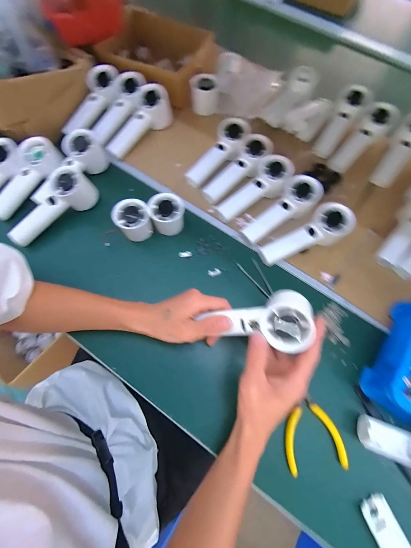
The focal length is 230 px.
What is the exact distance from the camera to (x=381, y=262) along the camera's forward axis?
405mm

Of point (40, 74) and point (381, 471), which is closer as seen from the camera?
point (381, 471)

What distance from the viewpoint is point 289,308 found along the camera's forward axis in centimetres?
25.8

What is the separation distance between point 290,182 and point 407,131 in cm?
29.4

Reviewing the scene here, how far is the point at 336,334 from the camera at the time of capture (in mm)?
372

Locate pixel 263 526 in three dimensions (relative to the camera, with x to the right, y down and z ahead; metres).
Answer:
(0.260, 1.128, 1.019)

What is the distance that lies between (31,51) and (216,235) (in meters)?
0.52

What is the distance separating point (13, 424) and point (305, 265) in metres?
0.45

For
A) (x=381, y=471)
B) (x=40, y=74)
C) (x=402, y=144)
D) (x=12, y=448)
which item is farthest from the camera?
(x=402, y=144)

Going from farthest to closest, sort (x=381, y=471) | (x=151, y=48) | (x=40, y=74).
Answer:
1. (x=151, y=48)
2. (x=40, y=74)
3. (x=381, y=471)

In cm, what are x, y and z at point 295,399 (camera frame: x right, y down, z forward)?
(10.0, 13.9, 25.3)

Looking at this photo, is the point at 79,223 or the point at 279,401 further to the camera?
the point at 79,223

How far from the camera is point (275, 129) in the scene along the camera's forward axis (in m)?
0.51

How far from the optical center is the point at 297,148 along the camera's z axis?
1.679 ft

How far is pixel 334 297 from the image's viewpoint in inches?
15.37

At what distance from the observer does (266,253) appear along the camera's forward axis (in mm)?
400

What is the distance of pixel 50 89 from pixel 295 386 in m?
0.62

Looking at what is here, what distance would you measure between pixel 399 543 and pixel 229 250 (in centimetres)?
44.7

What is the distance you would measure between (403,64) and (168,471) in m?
1.30

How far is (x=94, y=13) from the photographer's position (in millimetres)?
404

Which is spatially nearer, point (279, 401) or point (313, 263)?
point (279, 401)

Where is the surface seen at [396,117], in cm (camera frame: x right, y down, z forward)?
(38.8, -31.8, 46.4)

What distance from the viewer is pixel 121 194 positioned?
44.7 cm
